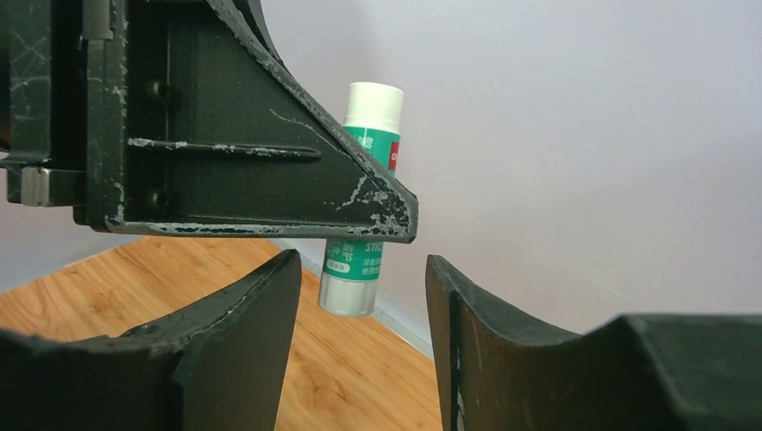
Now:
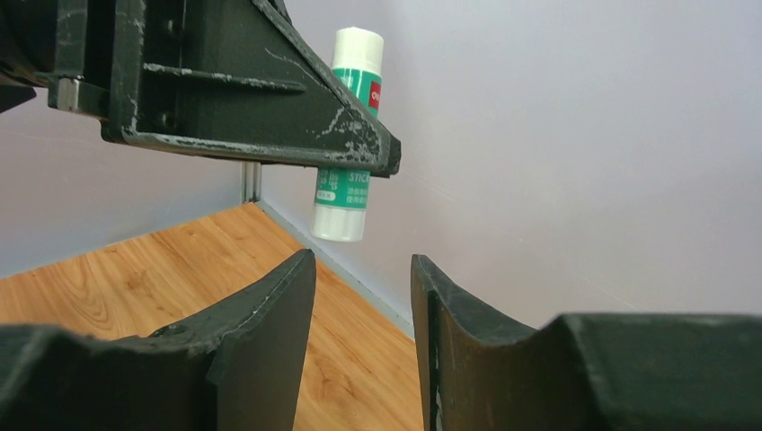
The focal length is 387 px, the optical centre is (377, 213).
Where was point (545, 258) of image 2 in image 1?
[528, 248]
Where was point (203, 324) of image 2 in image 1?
on the gripper
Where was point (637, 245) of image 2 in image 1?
[617, 232]
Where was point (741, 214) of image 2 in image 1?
[713, 197]
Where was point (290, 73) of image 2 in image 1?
moved
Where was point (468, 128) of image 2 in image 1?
[444, 123]
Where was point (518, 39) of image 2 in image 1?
[492, 31]
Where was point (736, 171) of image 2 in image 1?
[708, 156]
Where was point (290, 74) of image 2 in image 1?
moved
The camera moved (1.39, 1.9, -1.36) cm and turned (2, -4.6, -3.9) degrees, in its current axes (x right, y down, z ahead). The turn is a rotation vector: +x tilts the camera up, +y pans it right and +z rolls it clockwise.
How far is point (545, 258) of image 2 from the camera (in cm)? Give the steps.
In image 1: (528, 248)
Lens distortion: small
With the camera's turn undone = (528, 248) rotated by (-2, 4.6, 3.9) degrees = (562, 275)
Disparity in x = 562 - 545 = 17 px
Pixels from centre = 562 - 377 = 185 px
Depth = (focal length · move right - pixels from centre · move ahead) / disparity = (387 · 1.39 - 185 · (-1.36)) / 17 = (537.93 - (-251.6)) / 17 = 789.53 / 17 = 46.4 cm
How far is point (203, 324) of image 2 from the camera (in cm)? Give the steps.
In image 1: it moves with the camera, so can't triangulate
Depth ≈ 8.1 cm
